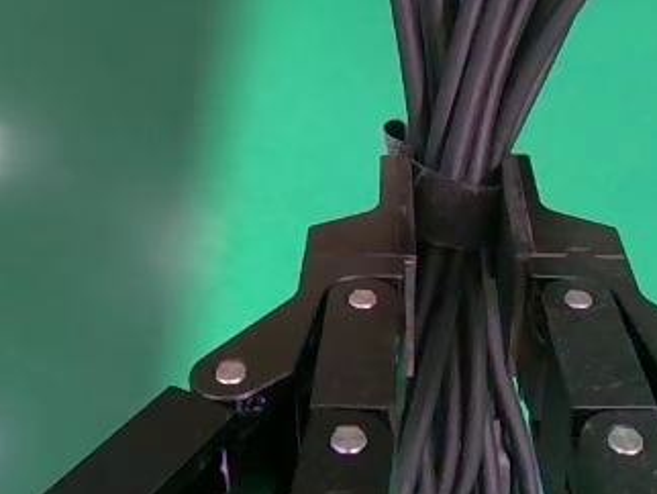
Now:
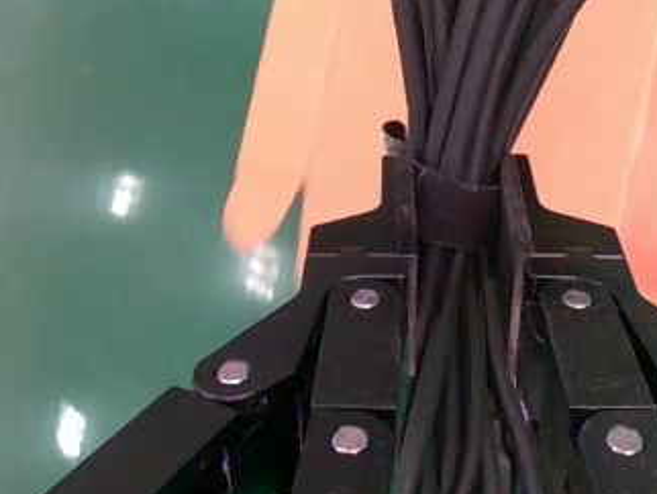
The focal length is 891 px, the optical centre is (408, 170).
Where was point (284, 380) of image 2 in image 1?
on the gripper
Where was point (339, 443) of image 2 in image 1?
on the gripper
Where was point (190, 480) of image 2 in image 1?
on the gripper
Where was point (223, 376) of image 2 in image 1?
on the gripper
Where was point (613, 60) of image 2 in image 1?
out of view
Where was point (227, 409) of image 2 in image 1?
on the gripper
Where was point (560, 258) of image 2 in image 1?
on the gripper
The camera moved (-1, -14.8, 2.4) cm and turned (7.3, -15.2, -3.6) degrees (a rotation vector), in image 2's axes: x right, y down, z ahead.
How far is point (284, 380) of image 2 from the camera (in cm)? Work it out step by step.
In image 1: it moves with the camera, so can't triangulate
Depth by eye ≈ 10.9 cm
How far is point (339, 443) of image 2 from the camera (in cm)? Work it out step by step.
In image 1: it moves with the camera, so can't triangulate
Depth by eye ≈ 9.4 cm
